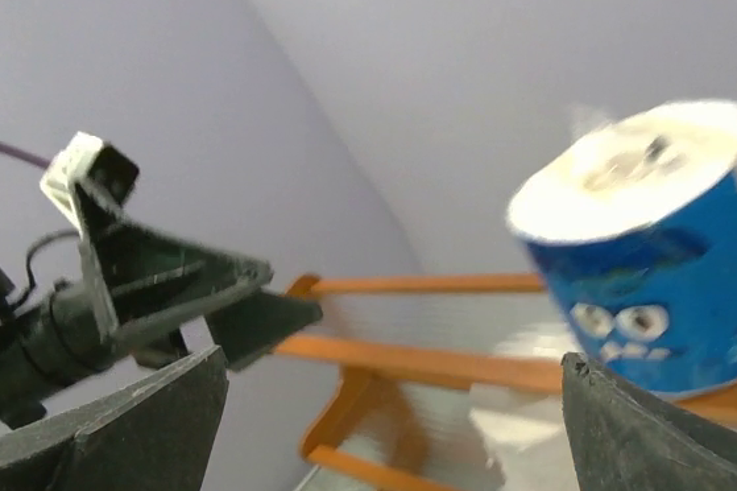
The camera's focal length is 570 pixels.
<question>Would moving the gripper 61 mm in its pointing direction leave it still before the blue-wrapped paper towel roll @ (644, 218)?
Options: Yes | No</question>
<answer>Yes</answer>
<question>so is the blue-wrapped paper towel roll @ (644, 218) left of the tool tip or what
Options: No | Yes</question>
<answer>No</answer>
